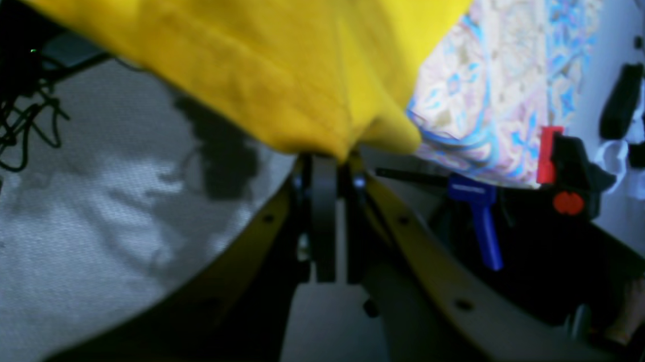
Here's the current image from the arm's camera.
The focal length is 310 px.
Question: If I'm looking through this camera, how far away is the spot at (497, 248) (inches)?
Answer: 14.2 in

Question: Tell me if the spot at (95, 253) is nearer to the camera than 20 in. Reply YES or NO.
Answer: NO

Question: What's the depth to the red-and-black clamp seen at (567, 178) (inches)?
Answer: 11.3 in

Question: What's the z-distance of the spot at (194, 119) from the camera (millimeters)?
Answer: 845 mm

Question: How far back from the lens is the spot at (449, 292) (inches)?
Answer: 2.3 in

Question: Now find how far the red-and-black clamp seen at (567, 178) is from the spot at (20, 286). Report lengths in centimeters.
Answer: 101.3 cm

